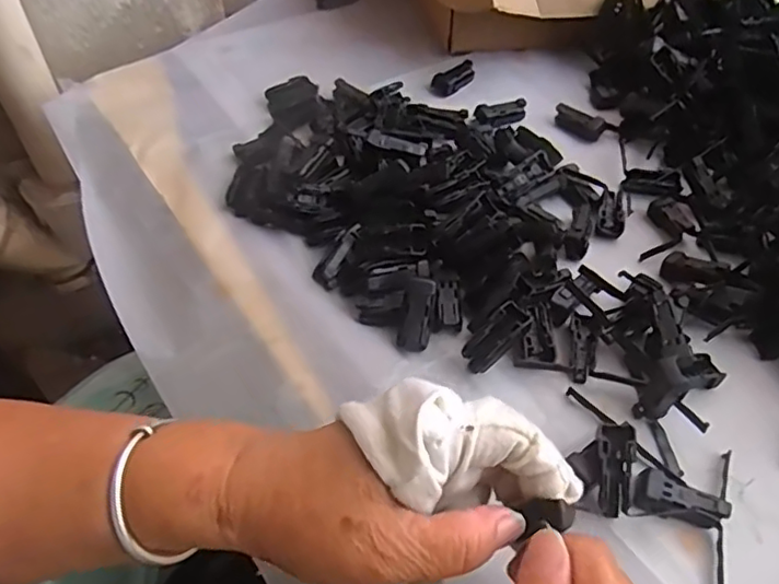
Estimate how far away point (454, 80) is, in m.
0.606
